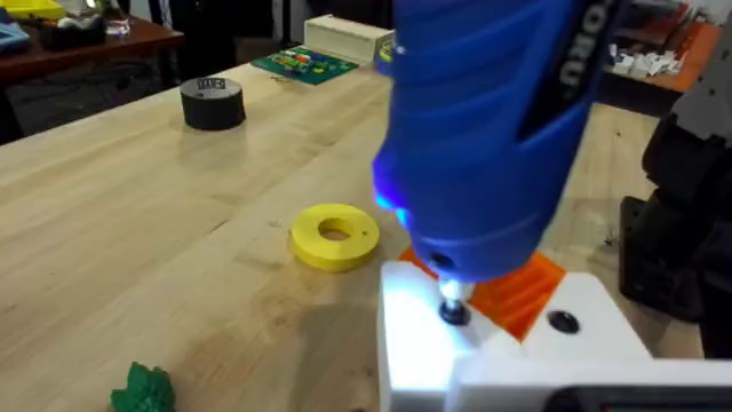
viewer distance to the point at column 642, row 71	1.611m
depth of the point at column 110, row 319	0.329m
additional distance the point at column 308, row 191 beyond the point at column 701, row 118	0.152m
farther from lens, the point at column 22, row 327 or the point at column 641, row 85	the point at column 641, row 85
